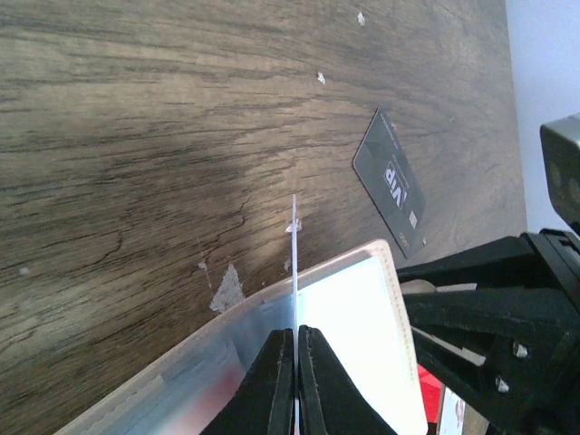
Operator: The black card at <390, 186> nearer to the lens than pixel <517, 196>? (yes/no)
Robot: yes
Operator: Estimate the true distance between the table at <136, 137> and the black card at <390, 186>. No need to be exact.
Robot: I get 0.16 m.
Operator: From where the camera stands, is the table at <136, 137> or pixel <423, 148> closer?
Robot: The table at <136, 137> is nearer.
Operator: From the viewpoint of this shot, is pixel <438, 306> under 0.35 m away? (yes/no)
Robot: yes
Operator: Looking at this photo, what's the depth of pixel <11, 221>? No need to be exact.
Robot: It's roughly 0.08 m from the lens.
